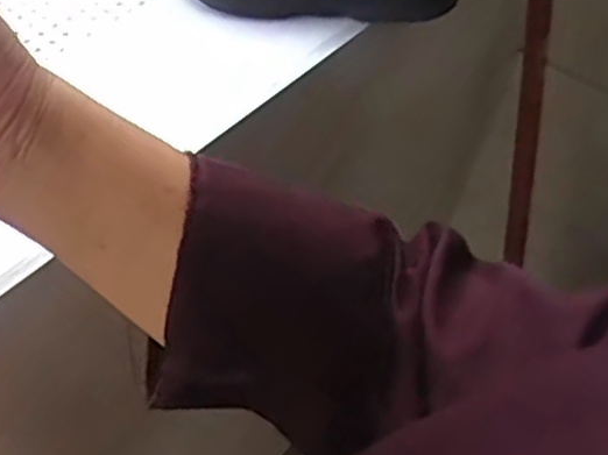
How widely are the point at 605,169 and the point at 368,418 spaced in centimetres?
70.7

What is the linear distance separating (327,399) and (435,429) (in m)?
0.07

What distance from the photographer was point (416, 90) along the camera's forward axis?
2.835 feet

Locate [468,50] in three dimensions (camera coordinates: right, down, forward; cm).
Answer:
(16.2, -17.8, 80.9)

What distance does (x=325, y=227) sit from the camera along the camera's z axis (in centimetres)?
32.2

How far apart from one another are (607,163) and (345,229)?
27.55 inches

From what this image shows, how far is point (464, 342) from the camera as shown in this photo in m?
0.30

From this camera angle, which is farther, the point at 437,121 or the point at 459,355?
the point at 437,121

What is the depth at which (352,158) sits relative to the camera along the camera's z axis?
0.95 metres

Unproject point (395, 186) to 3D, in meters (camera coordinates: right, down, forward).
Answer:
(0.106, -0.050, 0.969)

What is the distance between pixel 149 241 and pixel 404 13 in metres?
0.34

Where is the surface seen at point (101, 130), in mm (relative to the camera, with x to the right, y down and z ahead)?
(-77, -37, 292)

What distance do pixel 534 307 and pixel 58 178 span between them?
174 mm

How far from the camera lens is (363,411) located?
0.33m

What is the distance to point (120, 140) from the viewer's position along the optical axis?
0.29 metres

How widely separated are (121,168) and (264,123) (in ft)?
2.13

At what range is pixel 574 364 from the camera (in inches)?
9.53

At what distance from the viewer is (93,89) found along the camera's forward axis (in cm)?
81.6

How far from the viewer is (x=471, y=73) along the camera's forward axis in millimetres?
835

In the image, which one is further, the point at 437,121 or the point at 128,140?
the point at 437,121
